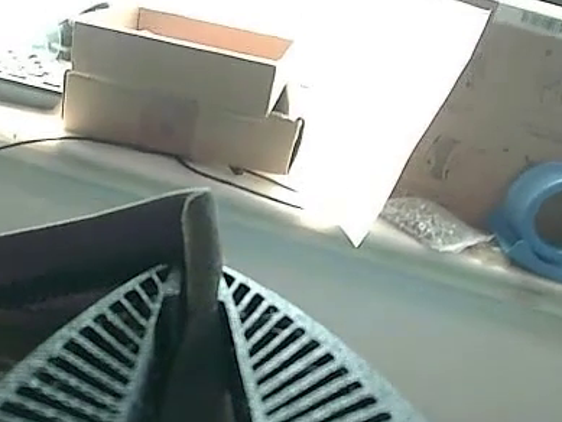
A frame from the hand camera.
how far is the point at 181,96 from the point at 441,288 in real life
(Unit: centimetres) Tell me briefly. Approximately 28 centimetres.
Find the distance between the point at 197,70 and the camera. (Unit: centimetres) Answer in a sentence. Its depth is about 59 centimetres.
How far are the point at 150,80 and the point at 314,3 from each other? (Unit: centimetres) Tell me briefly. Somewhere around 36 centimetres.
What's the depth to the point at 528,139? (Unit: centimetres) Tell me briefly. Close to 64 centimetres.
